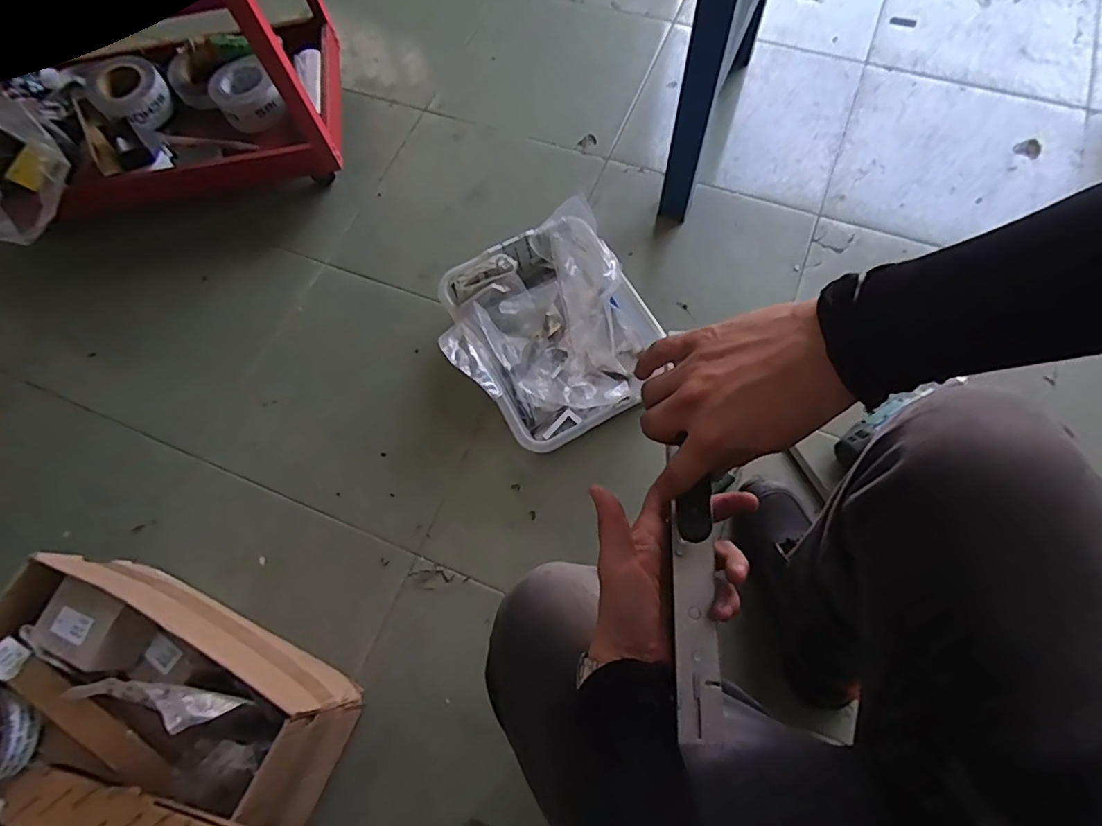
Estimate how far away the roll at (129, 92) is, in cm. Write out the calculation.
Opposite edges: (85, 92), (171, 92)
Physical size ≈ 16.5 cm
Size in the image = 171 - 85 = 86 px
Focal length ≈ 550 px
Distance = focal length · physical size / size in the image = 550 · 16.5 / 86 = 105.5 cm
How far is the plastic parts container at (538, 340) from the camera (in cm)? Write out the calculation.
Opposite edges: (494, 245), (602, 424)
Physical size ≈ 33.4 cm
Size in the image = √((602 - 494)² + (424 - 245)²) = 209 px
Distance = focal length · physical size / size in the image = 550 · 33.4 / 209 = 87.9 cm
